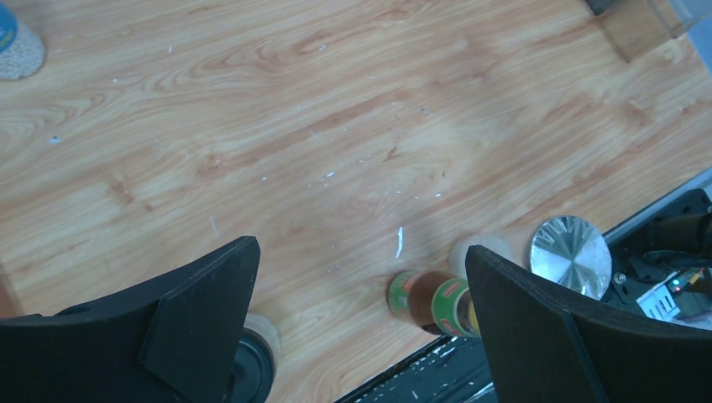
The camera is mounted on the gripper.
- the sauce bottle at (428, 303) offset from the gripper tips along pointing direction: 37 millimetres
- the silver lid at (571, 256) approach depth from the gripper tips: 61 millimetres
- the black-capped jar at (253, 369) separation from fingertips: 163 millimetres
- sideways offset of the sauce bottle at (428, 303) from fingertips: right by 50 millimetres
